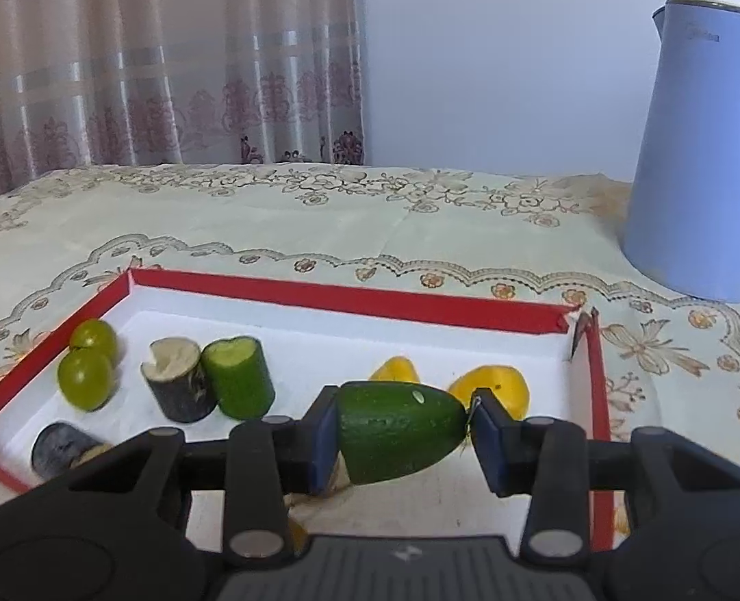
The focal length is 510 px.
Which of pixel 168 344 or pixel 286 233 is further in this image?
pixel 286 233

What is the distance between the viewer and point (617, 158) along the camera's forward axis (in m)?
1.007

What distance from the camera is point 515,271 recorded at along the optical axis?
0.381m

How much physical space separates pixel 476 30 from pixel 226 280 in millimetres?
991

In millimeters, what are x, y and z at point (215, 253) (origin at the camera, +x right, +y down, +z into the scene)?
(-138, -41, 438)

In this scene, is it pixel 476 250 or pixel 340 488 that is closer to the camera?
pixel 340 488

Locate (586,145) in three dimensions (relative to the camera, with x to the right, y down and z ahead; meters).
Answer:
(0.479, -0.344, 1.028)

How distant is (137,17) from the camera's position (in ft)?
2.822

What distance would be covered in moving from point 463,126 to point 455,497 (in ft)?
3.623

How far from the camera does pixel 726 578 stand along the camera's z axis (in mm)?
42

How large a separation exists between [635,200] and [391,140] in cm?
101.9

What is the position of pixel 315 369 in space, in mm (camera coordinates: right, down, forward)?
(-32, 40, 295)

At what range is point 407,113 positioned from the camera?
4.111ft

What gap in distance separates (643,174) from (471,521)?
311 millimetres

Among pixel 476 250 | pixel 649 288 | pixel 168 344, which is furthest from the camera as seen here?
pixel 476 250

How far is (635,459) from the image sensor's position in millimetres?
77

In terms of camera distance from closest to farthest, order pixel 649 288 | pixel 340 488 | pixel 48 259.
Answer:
pixel 340 488, pixel 649 288, pixel 48 259

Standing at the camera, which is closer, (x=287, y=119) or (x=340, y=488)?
(x=340, y=488)

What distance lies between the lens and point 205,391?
0.258m

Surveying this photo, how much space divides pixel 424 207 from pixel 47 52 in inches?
32.81

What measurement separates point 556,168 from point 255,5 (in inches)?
31.91

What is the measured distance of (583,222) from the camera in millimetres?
454

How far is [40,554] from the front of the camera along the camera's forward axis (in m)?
0.049
